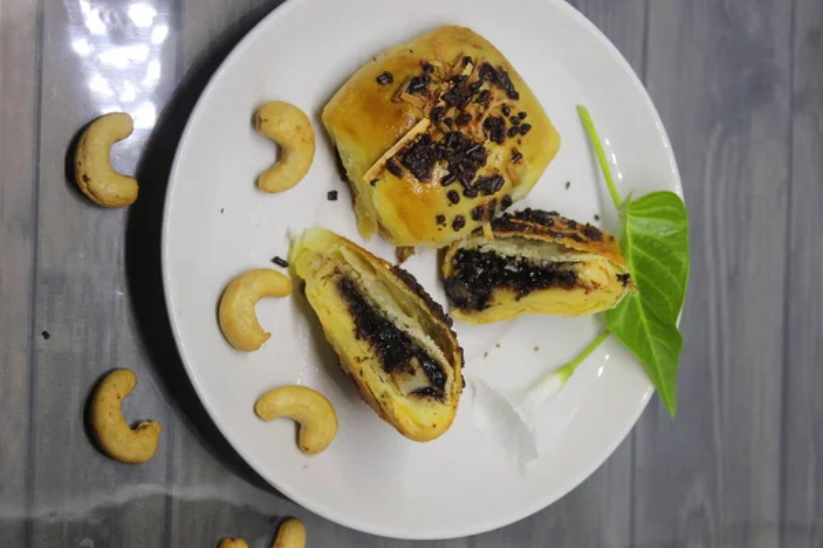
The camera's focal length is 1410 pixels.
The green leaf located at column 652, row 277 is how far from the camera? Answer in a sentence.

The z-distance from the camera to the green leaf located at column 652, row 277 is 44.2 cm.

The baked pastry bun located at column 438, row 139 is how far from the camera? Answer in a sentence.

The z-distance from the camera to the baked pastry bun located at column 438, row 139 is 39.8 cm.

The cashew nut located at column 100, row 162 is how far from the camera? Answer in a sentence.

The z-distance from the camera to the cashew nut located at column 100, row 162 is 38.6 cm.

The second sliced pastry piece located at column 384, row 333 is how far from the camera? Answer in a sentence.

The z-distance from the camera to the second sliced pastry piece located at column 384, row 333 is 40.8 cm.

Regardless of distance from the camera, is the second sliced pastry piece located at column 384, row 333 or the cashew nut located at column 100, row 162 bigger? Answer in a sentence.

Taking the second sliced pastry piece located at column 384, row 333 and the cashew nut located at column 100, row 162 at their real sizes, the bigger is the second sliced pastry piece.

Can you estimate how wide the green leaf located at column 652, row 277 actually is? Answer in a sentence.

To grasp the green leaf located at column 652, row 277, the gripper must open about 2.8 cm.

